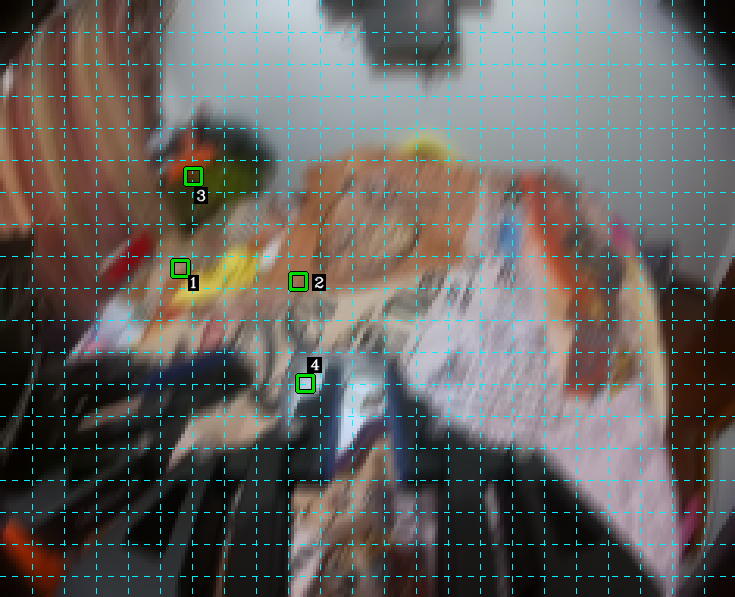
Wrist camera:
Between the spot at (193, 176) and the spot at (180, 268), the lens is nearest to the spot at (180, 268).
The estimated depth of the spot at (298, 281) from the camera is 54.3 cm.
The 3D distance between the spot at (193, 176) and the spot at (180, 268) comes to 77.9 cm.
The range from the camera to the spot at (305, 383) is 22.2 cm.
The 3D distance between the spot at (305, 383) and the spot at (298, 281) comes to 34.6 cm.
